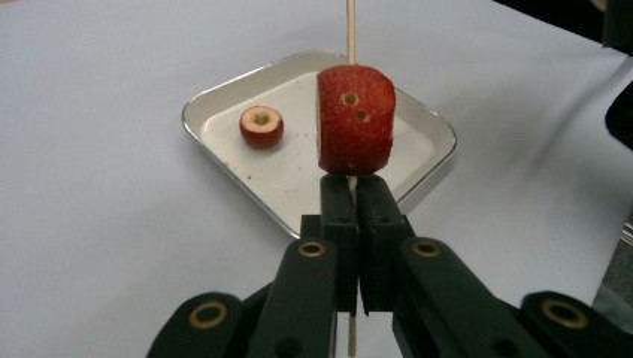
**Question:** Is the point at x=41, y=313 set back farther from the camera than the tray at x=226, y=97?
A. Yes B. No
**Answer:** B

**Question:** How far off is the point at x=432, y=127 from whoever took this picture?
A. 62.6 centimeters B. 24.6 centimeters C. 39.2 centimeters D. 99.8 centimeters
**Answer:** B

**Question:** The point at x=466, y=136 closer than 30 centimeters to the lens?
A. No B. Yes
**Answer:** B

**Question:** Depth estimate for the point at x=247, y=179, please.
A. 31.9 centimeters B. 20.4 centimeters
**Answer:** B

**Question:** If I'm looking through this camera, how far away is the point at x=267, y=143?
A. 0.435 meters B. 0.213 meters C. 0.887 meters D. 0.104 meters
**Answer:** B

